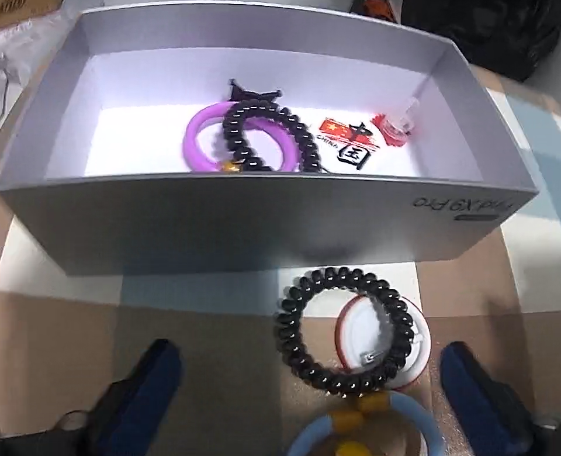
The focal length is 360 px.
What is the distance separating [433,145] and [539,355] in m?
0.13

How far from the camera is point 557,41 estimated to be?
339 millimetres

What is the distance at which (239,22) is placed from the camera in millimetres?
141

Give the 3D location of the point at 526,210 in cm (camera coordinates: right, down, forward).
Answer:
(15.4, -1.3, 18.8)

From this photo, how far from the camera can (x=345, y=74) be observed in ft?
0.56

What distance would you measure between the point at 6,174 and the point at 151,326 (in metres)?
0.08

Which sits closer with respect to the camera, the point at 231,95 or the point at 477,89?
the point at 477,89

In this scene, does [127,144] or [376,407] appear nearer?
[376,407]

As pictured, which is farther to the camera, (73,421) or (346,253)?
(346,253)

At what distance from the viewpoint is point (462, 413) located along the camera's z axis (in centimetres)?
8.1

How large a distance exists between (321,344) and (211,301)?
0.151 ft

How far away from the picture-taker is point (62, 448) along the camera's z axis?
5.7cm

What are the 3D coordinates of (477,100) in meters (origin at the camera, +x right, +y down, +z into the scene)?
(0.089, -0.060, 0.140)

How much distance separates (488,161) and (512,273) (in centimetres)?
7.0

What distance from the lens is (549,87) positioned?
0.38 m

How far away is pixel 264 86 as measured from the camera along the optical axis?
0.572ft

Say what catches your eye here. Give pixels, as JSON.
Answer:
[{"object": "black coil bracelet", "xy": [345, 330]}]

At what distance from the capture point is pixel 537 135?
23.3cm
